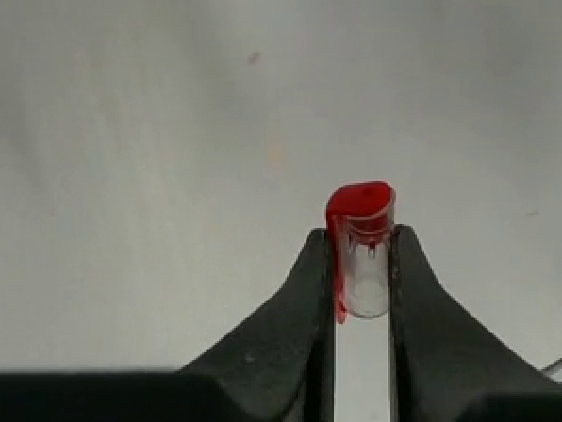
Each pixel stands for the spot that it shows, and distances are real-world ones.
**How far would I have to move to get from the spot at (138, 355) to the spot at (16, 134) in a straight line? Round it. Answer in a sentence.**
As the crow flies, the spot at (138, 355) to the spot at (16, 134) is 9 cm.

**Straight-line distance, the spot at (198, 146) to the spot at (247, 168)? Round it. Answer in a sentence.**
The segment joining the spot at (198, 146) and the spot at (247, 168) has a length of 2 cm.

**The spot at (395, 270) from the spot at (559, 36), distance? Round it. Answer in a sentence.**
Measured in 3D, the distance from the spot at (395, 270) to the spot at (559, 36) is 29 cm.

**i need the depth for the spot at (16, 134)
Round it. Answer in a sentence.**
Looking through the camera, the spot at (16, 134) is about 26 cm away.

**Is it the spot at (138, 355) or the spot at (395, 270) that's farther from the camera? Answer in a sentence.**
Checking the spot at (138, 355) against the spot at (395, 270), the farther from the camera turns out to be the spot at (138, 355).

